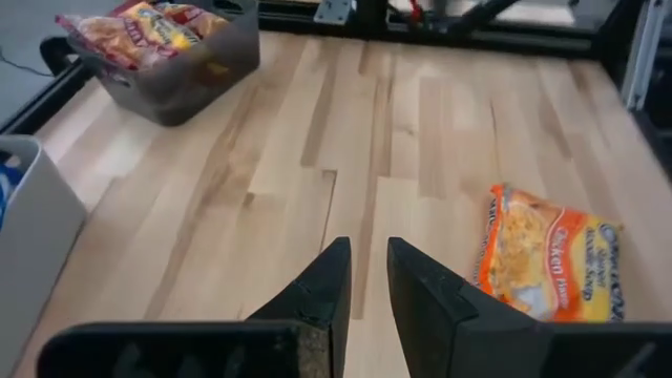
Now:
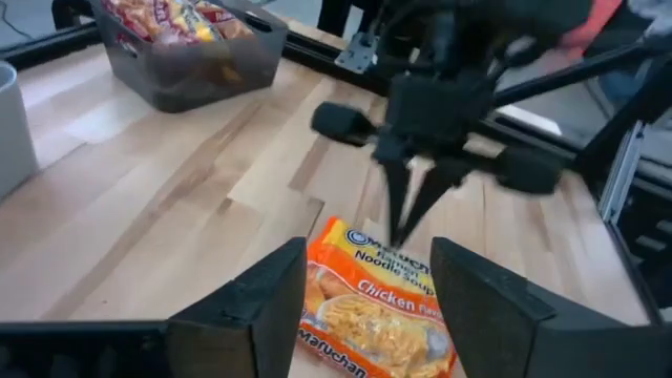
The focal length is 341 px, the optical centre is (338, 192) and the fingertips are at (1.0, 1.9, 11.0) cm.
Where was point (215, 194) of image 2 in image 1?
[237, 192]
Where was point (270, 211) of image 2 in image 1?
[289, 194]
